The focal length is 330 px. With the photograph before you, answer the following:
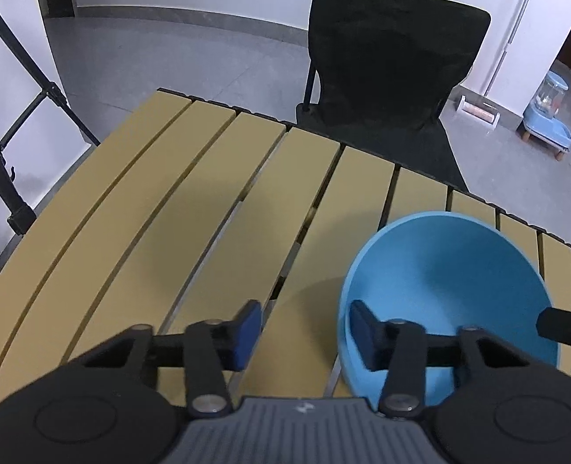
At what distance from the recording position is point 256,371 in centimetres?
20.3

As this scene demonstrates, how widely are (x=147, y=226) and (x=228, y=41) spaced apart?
1.514m

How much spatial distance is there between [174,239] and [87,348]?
0.110 m

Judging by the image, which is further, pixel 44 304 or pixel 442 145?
pixel 442 145

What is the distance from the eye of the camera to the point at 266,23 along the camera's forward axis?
1.402 m

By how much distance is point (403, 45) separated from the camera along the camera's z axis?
0.524 metres

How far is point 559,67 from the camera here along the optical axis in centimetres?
210.5

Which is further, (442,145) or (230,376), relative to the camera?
(442,145)

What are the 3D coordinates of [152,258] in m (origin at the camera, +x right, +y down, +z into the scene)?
(-0.103, 0.020, 0.241)

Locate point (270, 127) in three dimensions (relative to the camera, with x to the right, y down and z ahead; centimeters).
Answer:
(-1.7, -10.9, 33.0)

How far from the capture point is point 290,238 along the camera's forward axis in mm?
260

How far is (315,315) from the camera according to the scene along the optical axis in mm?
227

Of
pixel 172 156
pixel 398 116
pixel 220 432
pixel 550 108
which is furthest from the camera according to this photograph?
pixel 550 108

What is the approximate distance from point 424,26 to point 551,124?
3.798 feet

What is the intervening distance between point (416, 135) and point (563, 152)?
114.3 cm

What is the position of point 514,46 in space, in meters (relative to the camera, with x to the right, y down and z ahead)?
(0.919, -0.761, 0.936)

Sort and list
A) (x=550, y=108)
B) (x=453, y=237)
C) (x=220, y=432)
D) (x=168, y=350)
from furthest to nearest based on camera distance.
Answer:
1. (x=550, y=108)
2. (x=453, y=237)
3. (x=168, y=350)
4. (x=220, y=432)

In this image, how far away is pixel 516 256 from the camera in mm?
171

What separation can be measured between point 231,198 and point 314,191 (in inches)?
2.86

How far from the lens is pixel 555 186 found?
41.86 inches

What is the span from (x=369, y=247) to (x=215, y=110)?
25.4cm

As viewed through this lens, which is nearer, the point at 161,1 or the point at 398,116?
the point at 398,116

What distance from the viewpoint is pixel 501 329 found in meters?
0.178
